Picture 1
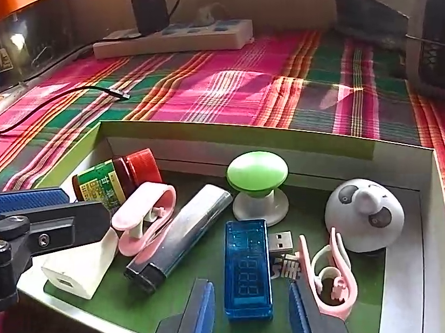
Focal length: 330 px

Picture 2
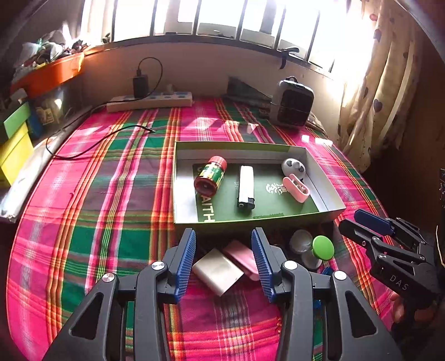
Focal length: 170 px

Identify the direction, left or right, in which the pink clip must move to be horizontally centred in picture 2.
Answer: left
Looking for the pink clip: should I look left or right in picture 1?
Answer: left
